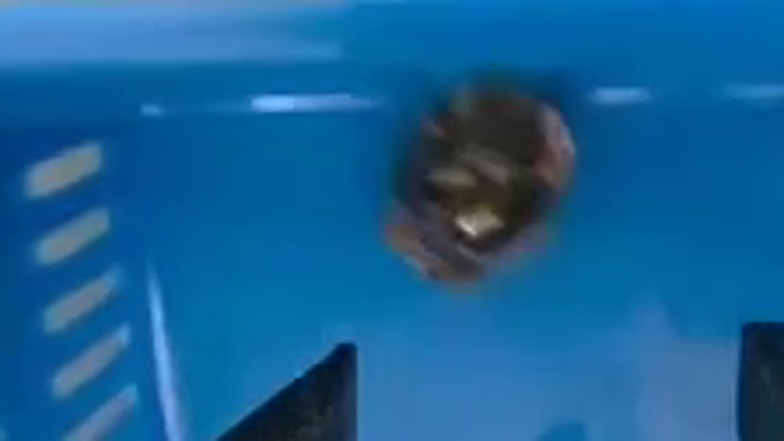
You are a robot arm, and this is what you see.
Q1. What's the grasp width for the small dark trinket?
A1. 0.8 inches

